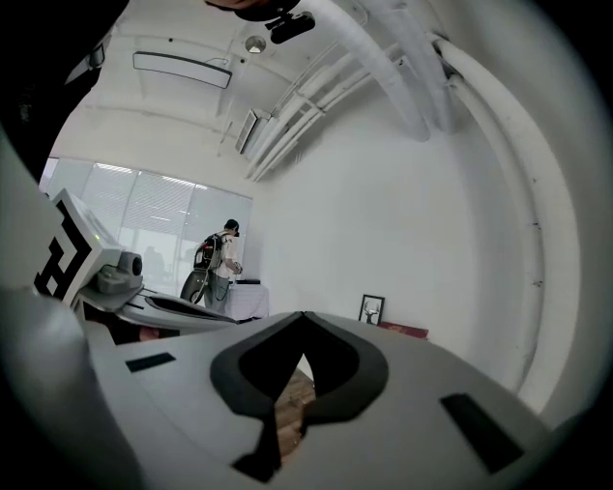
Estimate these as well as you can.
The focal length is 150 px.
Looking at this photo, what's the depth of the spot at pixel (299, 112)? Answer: around 4.6 ft
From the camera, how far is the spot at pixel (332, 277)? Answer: around 3.9 ft
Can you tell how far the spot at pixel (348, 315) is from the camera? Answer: around 3.3 ft
